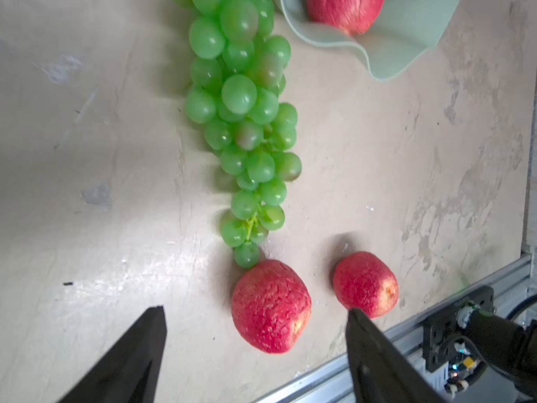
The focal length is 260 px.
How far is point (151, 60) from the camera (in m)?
0.167
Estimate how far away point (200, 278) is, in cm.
19.2
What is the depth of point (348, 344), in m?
0.093
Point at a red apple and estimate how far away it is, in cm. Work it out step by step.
Position in the image: (271, 301)
Opposite edges: (236, 285), (305, 326)
Size in pixels = √((305 − 236)² + (326 − 285)²) = 80 px
Real size ≈ 5.3 cm
Depth = focal length × real size ÷ size in pixels = 260 × 5.3 ÷ 80 = 17.2 cm
